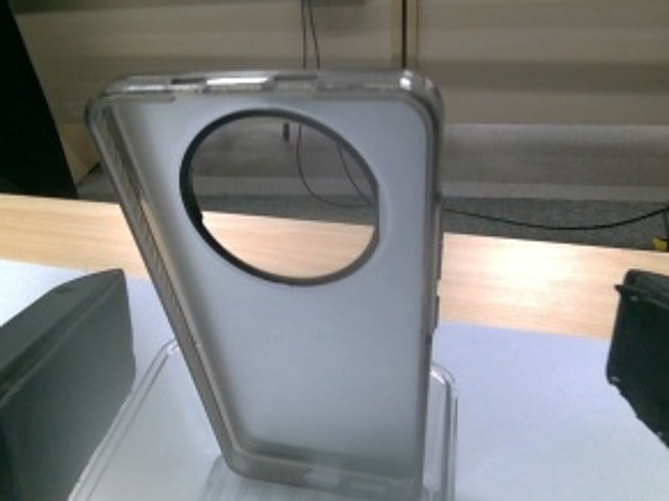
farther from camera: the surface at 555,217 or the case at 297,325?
surface at 555,217

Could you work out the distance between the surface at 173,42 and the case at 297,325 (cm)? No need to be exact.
141

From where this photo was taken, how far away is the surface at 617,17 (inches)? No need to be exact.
45

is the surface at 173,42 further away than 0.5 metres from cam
Yep.

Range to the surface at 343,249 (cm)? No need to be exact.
35

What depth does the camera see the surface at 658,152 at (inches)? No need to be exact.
65

